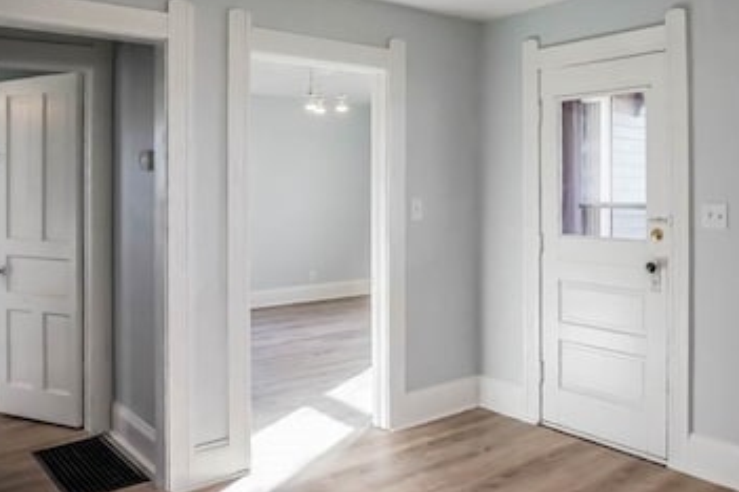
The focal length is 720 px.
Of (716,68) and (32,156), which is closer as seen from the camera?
(716,68)

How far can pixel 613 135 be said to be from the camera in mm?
3653

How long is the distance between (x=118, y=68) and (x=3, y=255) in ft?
4.75

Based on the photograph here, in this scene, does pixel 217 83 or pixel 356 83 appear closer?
pixel 217 83

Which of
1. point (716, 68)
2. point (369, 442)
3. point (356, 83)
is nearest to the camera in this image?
point (716, 68)

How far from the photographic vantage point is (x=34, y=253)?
4563 mm

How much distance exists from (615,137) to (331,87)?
4.90m

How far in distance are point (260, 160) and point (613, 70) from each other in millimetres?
5587

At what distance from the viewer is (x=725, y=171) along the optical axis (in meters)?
3.11

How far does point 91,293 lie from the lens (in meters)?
4.30

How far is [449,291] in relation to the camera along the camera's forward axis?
14.3ft

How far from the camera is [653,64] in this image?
341 cm

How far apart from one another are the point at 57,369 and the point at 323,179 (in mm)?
5056

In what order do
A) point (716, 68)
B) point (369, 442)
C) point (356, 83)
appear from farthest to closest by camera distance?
point (356, 83) > point (369, 442) > point (716, 68)

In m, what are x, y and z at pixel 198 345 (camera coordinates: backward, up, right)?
(-3.43, -0.46, -0.77)

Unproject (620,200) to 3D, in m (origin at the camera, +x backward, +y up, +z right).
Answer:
(-3.64, 0.24, 1.32)

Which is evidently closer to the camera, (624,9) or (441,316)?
(624,9)

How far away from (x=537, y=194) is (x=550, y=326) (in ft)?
2.54

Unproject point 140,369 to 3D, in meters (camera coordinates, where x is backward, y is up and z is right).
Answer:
(-3.93, -0.65, -1.18)

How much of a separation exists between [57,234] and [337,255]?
16.5 feet

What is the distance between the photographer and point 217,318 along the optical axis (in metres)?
3.47

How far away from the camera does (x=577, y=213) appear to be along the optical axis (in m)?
3.88

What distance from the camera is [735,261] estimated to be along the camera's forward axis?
308 centimetres
